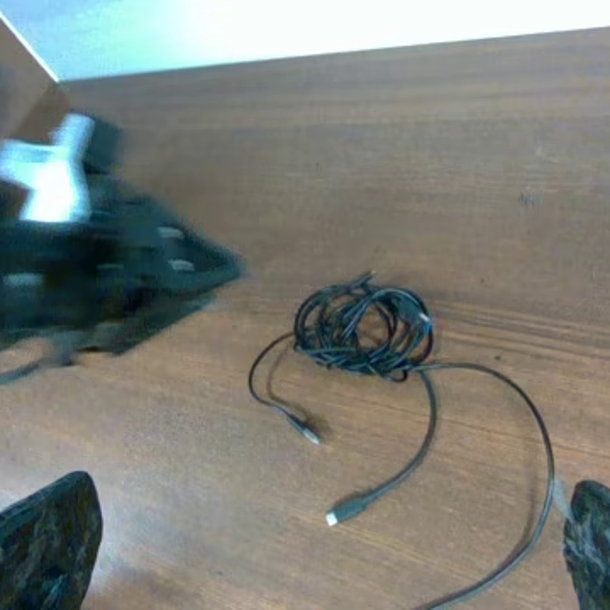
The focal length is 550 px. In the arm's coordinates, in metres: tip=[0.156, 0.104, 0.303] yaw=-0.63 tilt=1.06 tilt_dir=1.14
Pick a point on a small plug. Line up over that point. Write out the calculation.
Small plug: at (305, 431)
Spot straight below the gripper: below the image
Error right in the image ≈ -0.139 m
Error up in the image ≈ 0.148 m
Image right, in the arm's axes = (cos(yaw), sin(yaw)) = (cos(-0.63), sin(-0.63)) = (0.808, -0.589)
Image up, in the arm's axes = (-sin(yaw), cos(yaw)) = (0.589, 0.808)
Move = error right · image right + error up · image up = -0.139 · (0.808, -0.589) + 0.148 · (0.589, 0.808) = (-0.025, 0.201) m
Target = tip + move = (0.156, 0.104) + (-0.025, 0.201) = (0.131, 0.305) m
Distance to move = √((-0.025)² + 0.201²) = 0.203 m
Lined up before the move (within 0.02 m)? 0.203 ≥ 0.02, so no
